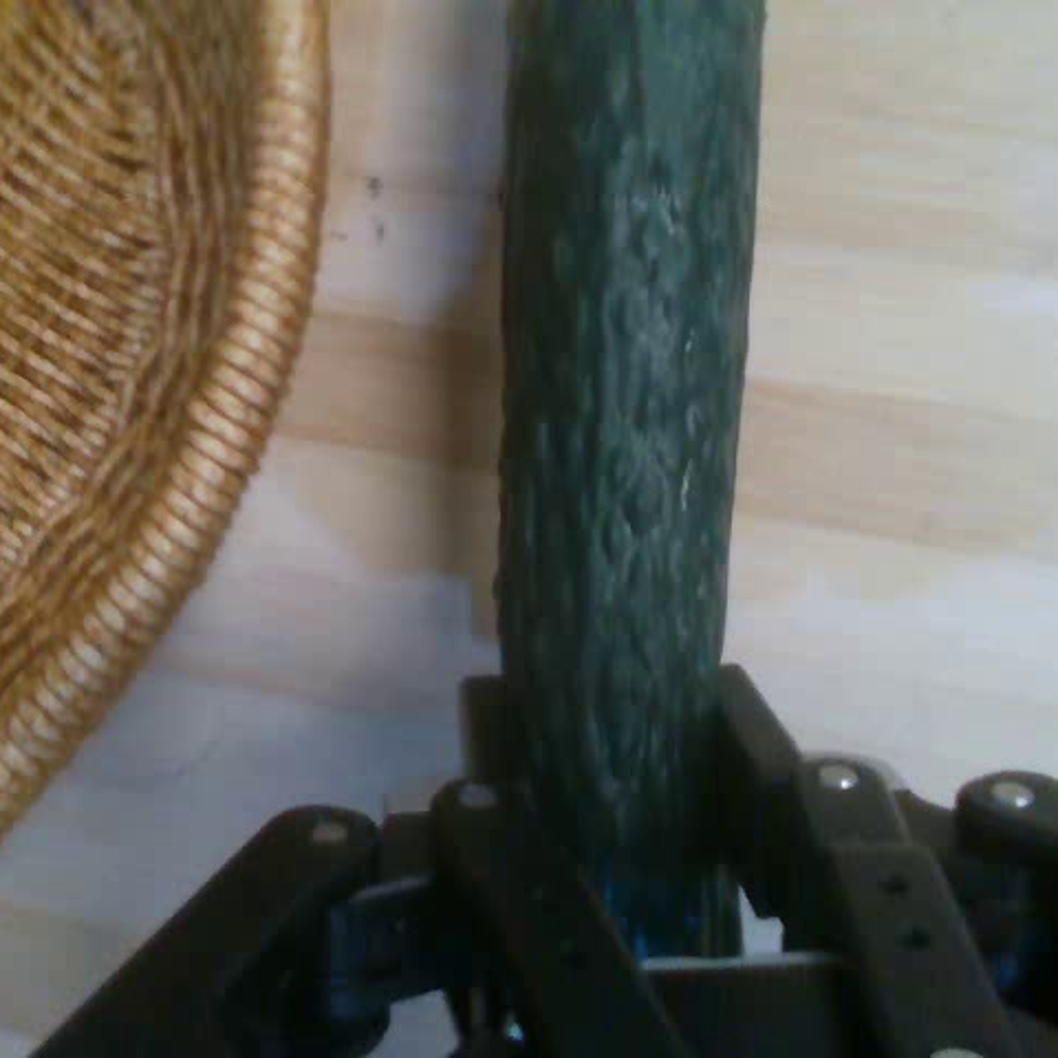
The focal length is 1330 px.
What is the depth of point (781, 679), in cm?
23.0
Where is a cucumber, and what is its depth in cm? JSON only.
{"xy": [633, 93], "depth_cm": 15.6}
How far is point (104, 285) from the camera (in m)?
0.248
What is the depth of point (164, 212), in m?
0.245
